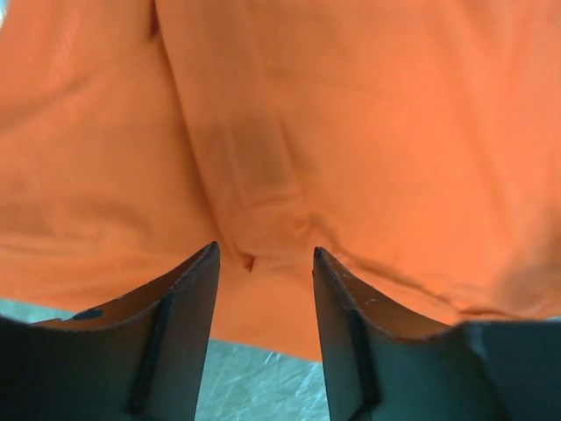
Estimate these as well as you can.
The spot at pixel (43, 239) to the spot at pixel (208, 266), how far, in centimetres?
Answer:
About 10.1 cm
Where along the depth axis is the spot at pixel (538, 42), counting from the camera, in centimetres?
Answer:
About 25.2 cm
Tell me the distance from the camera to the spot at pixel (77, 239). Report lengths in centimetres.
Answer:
About 17.6 cm
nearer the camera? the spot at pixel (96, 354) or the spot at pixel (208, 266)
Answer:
The spot at pixel (96, 354)
